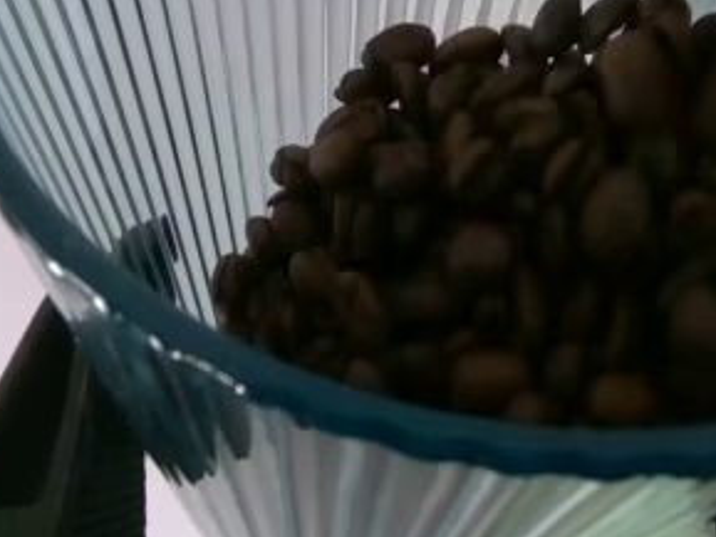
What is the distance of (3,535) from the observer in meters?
0.07

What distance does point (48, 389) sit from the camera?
0.09m

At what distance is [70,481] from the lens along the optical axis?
77 mm

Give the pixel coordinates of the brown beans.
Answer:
(558, 209)

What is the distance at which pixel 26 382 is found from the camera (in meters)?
0.09
